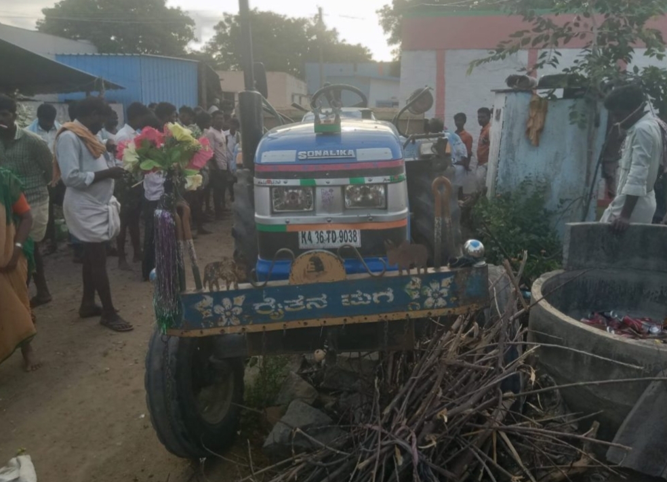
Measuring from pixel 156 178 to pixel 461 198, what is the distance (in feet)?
15.4

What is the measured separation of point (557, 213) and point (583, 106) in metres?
1.30

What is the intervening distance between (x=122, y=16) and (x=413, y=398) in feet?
140

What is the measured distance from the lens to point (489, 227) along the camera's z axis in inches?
275

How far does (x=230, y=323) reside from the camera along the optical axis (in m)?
3.03

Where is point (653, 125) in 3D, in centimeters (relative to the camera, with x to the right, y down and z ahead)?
(236, -85, 451)

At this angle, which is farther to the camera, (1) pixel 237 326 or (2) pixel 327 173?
(2) pixel 327 173

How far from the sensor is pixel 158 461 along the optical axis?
3.72 m

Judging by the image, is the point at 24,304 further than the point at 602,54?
No

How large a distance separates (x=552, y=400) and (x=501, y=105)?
16.7 feet

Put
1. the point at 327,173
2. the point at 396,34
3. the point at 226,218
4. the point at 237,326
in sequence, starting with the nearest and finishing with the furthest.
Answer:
the point at 237,326 → the point at 327,173 → the point at 226,218 → the point at 396,34

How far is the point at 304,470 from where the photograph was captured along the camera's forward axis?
10.1 ft

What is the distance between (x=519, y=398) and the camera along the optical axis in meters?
3.29

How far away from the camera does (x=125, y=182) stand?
7861 millimetres

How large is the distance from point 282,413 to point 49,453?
146cm

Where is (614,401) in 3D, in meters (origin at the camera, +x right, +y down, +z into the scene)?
(1.53, 0.87, 3.33)

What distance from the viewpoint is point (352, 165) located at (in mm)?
4058

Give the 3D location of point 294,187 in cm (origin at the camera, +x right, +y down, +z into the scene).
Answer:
(-26, -36, 410)

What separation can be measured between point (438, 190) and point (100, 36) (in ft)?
135

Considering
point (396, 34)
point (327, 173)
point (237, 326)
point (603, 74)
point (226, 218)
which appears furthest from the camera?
point (396, 34)

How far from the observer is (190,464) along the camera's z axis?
365 cm

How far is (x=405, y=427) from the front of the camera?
277 cm
